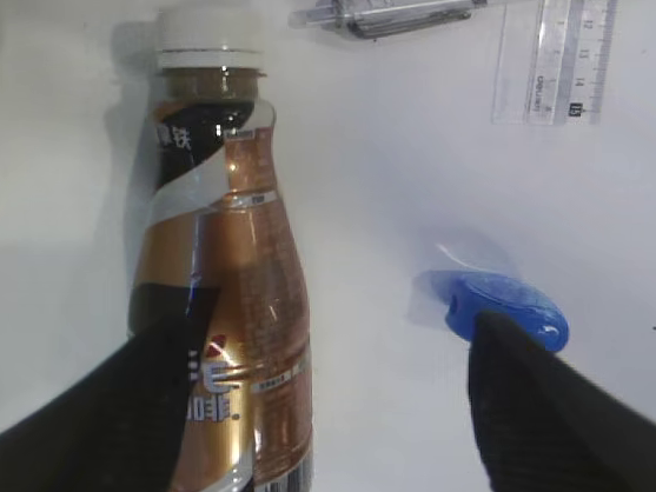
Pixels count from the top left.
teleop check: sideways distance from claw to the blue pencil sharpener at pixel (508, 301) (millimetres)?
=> Roughly 63 mm to the right.
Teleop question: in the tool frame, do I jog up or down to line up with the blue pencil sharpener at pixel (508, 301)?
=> It's down in the gripper's frame.
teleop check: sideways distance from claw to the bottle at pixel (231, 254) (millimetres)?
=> Roughly 28 mm to the left.
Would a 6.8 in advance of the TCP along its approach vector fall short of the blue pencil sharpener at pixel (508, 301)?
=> No.
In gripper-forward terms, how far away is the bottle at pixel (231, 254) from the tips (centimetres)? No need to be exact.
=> Looks like 5 cm.
